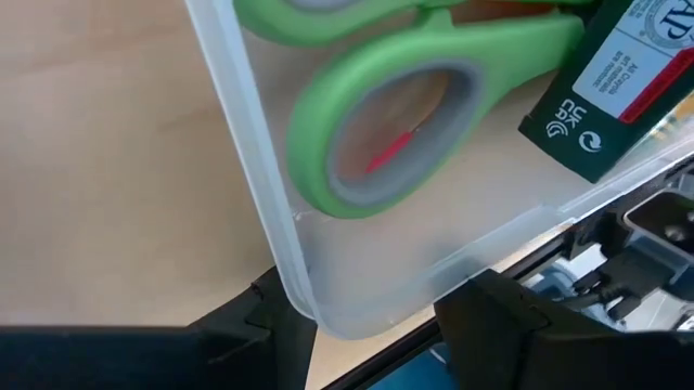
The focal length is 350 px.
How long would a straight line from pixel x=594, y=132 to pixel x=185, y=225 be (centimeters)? My estimate is 10 cm.
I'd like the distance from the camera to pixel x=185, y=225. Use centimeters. About 9 cm.
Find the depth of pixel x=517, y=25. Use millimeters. 81 mm from the camera.
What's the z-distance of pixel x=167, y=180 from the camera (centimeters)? Pixel x=167, y=180 sits about 8 cm away.
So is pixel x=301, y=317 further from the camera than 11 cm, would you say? no
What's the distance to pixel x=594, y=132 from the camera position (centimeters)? Pixel x=594, y=132 sits about 9 cm away.
